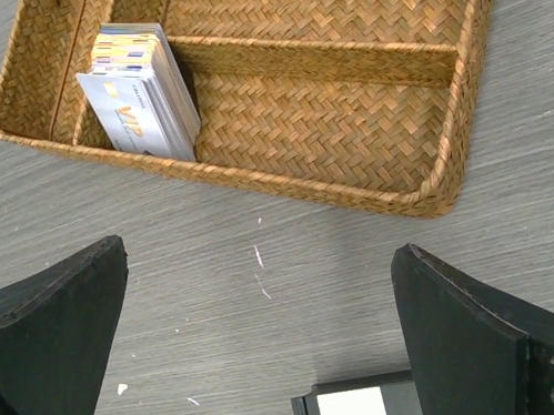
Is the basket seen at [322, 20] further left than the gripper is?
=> no
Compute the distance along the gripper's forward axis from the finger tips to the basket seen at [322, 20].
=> 0.230 metres from the fingertips.
